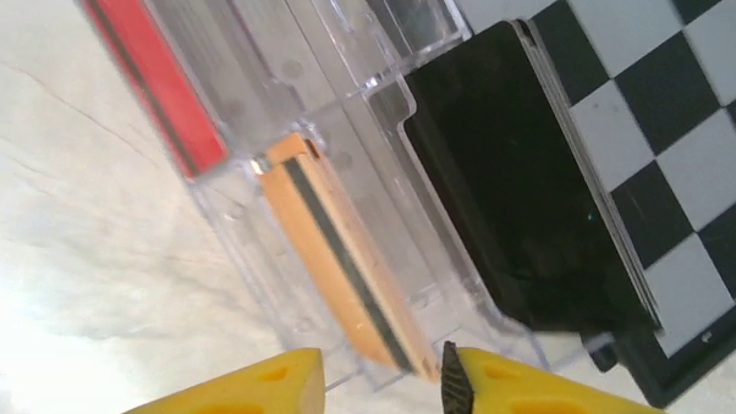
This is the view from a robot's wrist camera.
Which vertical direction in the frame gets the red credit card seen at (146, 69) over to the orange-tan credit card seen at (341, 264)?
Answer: Down.
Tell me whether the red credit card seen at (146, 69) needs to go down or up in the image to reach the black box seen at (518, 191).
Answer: Down.
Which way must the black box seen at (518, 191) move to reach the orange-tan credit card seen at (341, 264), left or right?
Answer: Left.
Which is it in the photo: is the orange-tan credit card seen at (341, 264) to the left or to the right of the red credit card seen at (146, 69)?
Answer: Right.
